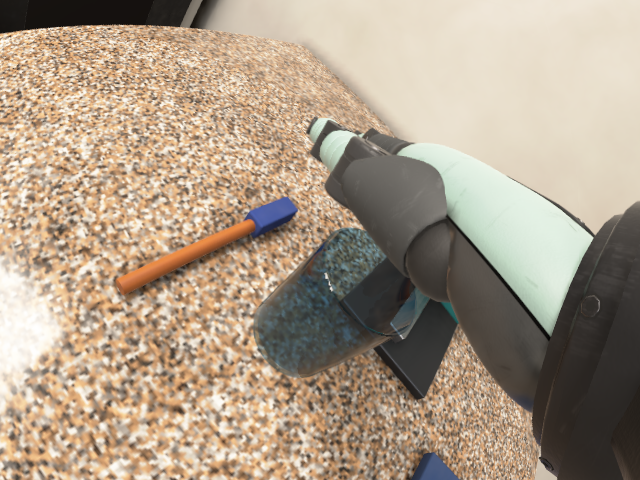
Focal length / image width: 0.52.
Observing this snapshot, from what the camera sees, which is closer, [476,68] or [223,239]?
[223,239]

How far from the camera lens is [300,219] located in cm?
45.7

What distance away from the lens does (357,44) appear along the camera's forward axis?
86.0 centimetres

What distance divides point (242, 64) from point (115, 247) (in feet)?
1.741

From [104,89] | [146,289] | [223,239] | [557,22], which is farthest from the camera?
[557,22]

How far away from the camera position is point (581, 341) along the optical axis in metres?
0.035

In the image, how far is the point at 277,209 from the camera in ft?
1.314

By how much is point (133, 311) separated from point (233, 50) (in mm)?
641

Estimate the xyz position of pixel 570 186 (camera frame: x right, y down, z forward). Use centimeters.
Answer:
(64.2, -13.7, 67.0)

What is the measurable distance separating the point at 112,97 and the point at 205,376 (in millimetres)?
392

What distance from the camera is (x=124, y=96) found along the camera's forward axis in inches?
15.31

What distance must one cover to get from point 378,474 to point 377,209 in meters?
0.336

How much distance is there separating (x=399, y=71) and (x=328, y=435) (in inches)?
34.75

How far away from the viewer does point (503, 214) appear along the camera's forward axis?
61mm

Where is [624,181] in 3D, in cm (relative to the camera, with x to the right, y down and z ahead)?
(76.9, -14.8, 57.4)

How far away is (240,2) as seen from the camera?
3.336 ft

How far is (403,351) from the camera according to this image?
401mm

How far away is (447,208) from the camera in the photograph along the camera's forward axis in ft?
0.249

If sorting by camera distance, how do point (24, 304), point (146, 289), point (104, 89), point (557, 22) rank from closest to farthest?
point (24, 304), point (146, 289), point (104, 89), point (557, 22)

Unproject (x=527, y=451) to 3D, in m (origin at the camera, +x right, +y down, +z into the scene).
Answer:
(0.397, 0.405, 0.453)

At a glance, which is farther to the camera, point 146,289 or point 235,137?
point 235,137

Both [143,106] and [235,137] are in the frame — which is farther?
[235,137]

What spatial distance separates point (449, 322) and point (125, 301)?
461 mm
